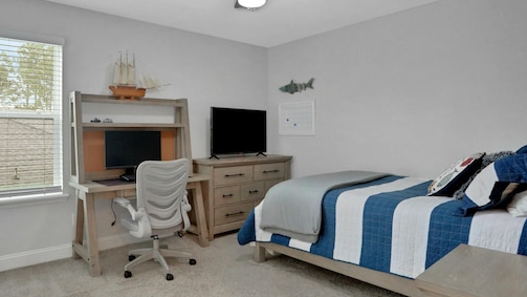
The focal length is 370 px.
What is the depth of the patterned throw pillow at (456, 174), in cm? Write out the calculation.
Edge pixels: (435, 196), (479, 152)
Physical span ≈ 42.8 cm
Apparent span = √((479 - 435)² + (196 - 152)²) = 62 px
Depth = focal length · physical span / apparent span = 370 · 42.8 / 62 = 255.4 cm
